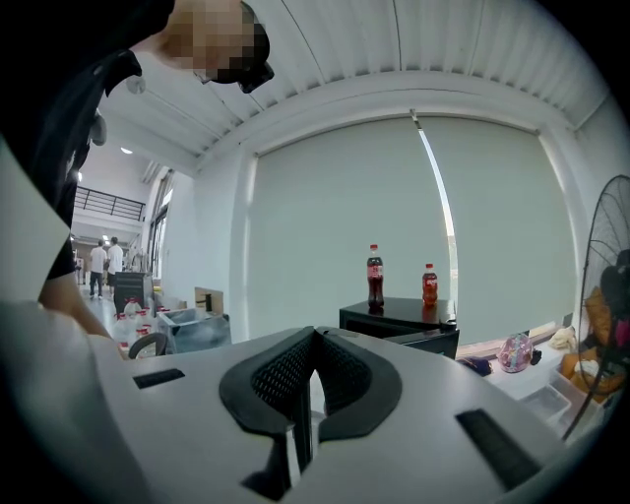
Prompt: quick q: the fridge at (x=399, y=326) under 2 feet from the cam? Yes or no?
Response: Yes

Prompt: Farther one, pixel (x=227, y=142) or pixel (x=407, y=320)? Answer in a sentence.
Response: Pixel (x=227, y=142) is farther.

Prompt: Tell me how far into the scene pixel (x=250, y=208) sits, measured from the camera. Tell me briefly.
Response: Estimated at 4.7 feet.

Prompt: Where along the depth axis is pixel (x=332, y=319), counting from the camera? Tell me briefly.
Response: Roughly 3.4 feet.

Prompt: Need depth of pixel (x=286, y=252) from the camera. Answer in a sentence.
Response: Its depth is about 4.0 feet.

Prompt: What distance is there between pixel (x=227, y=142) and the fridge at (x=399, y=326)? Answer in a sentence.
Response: My estimate is 7.2 feet.

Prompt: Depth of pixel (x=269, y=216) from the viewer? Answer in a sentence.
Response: Its depth is about 4.3 feet.

